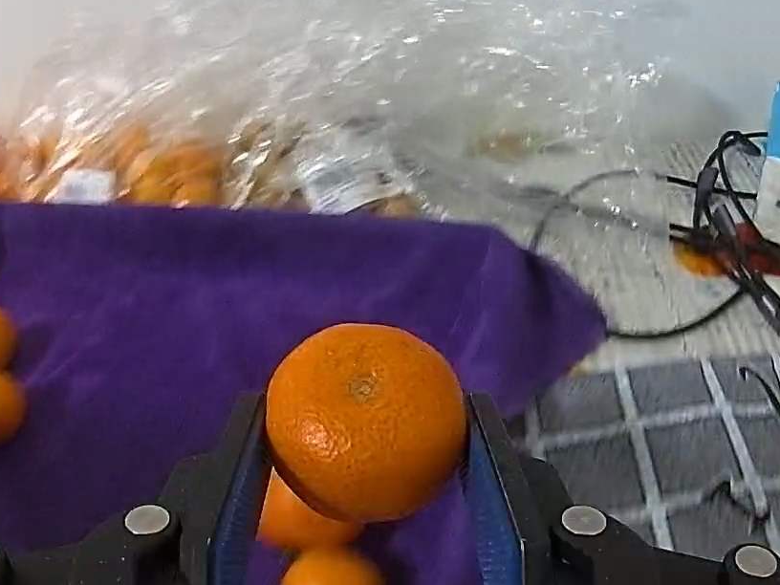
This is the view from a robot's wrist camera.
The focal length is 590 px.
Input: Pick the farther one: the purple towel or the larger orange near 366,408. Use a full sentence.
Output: Of the purple towel and the larger orange near 366,408, the more remote from the camera is the purple towel.
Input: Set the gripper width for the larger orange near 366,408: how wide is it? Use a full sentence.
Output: Width-wise, the larger orange near 366,408 comes in at 3.5cm.
